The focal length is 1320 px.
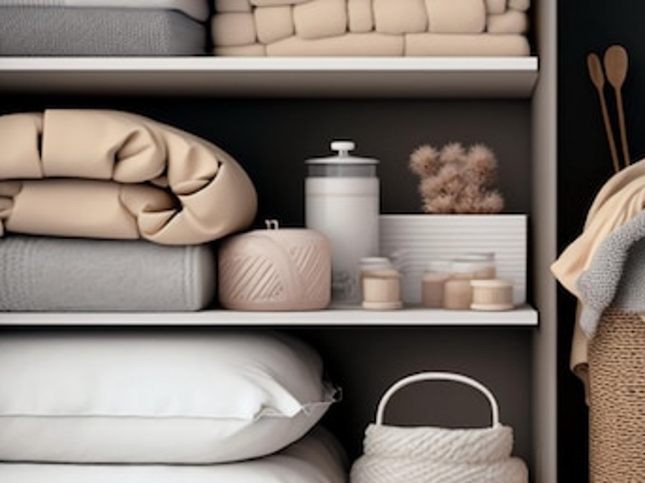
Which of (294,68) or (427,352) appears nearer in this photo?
(294,68)

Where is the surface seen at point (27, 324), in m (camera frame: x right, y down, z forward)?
(-0.46, 0.13, 2.09)

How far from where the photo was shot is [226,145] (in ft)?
8.11

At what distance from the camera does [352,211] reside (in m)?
2.23

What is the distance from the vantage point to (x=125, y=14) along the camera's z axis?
2.13 meters

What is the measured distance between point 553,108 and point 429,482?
60 cm

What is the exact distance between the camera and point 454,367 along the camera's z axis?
2441 mm

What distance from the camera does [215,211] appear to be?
80.9 inches

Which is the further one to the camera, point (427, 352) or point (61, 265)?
point (427, 352)

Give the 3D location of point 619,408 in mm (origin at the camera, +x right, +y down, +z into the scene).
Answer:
(435, 245, 1918)

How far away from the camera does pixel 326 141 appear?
245cm

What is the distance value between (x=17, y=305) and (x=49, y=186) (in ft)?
0.63

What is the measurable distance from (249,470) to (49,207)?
51 cm

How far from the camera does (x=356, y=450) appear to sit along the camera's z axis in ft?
8.09

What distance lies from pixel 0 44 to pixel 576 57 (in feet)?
3.32

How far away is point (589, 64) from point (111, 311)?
95cm

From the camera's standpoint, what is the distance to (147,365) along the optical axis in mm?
2061

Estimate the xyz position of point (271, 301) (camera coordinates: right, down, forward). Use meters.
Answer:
(-0.08, 0.09, 2.09)

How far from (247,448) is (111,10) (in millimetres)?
729

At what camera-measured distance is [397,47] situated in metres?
2.16

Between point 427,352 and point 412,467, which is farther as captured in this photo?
point 427,352
